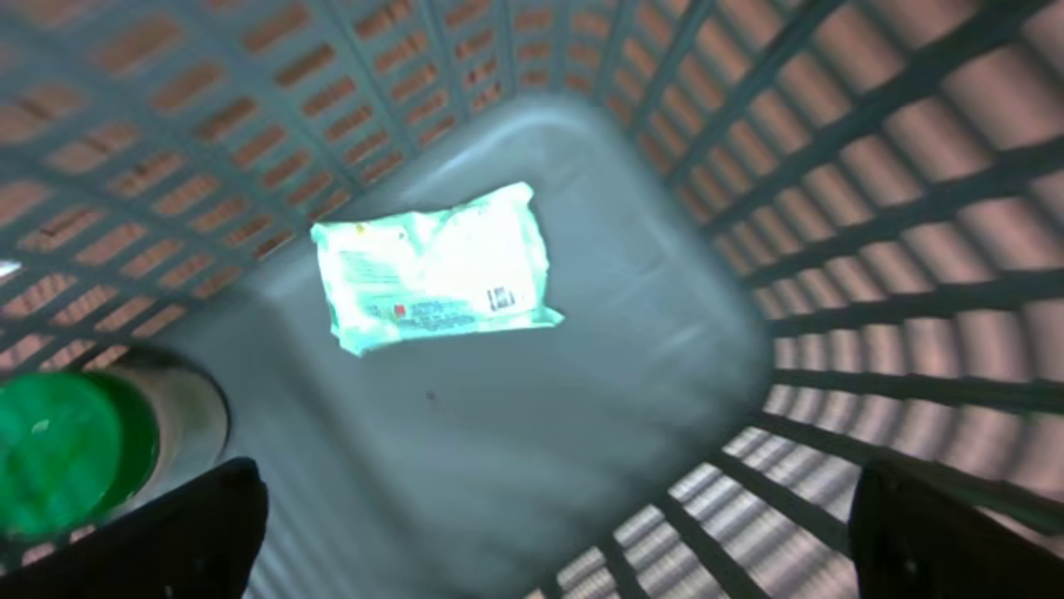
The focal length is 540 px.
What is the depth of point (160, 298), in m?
0.27
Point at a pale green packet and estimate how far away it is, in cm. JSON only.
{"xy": [429, 273], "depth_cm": 28.7}
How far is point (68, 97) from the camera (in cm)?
15.8
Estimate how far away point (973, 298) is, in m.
0.17
